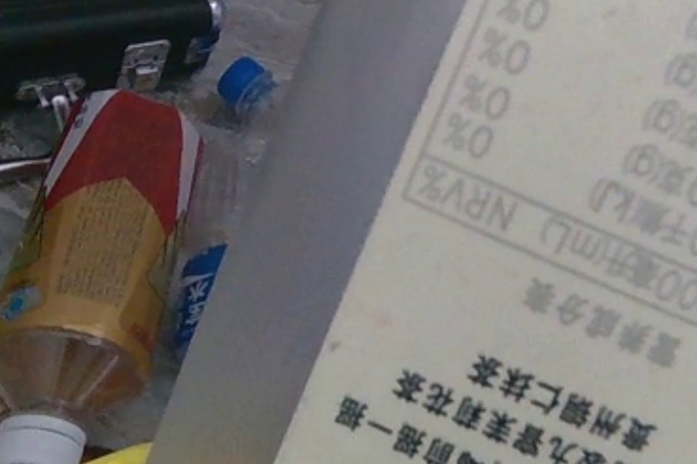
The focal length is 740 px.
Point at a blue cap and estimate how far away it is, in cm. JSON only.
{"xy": [244, 83], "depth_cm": 44.4}
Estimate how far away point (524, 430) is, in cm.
5.0
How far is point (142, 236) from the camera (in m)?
0.32
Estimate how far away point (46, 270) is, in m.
0.29
